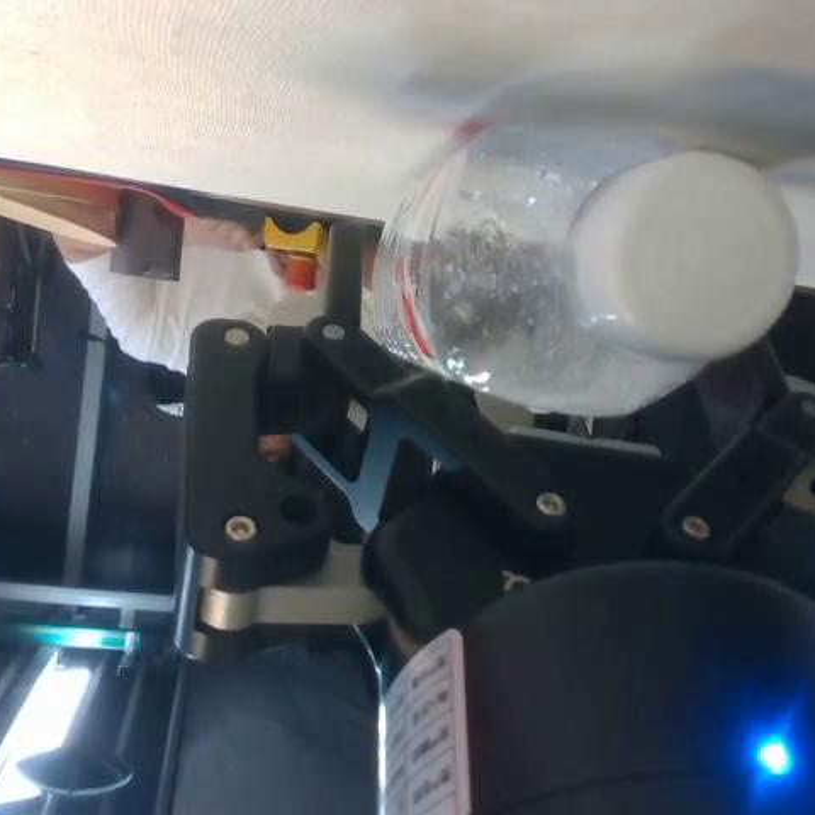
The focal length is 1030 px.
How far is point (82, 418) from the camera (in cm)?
423.3
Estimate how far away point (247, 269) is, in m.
1.810
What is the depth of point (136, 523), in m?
4.451
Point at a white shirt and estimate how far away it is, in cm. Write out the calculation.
Pixel: (151, 314)
Edge pixels: (104, 317), (282, 298)
Apparent size = √((282 - 104)² + (317 - 298)²) = 179 px
Actual size ≈ 30.4 cm
Depth = focal length · actual size / apparent size = 1030 · 30.4 / 179 = 174.9 cm
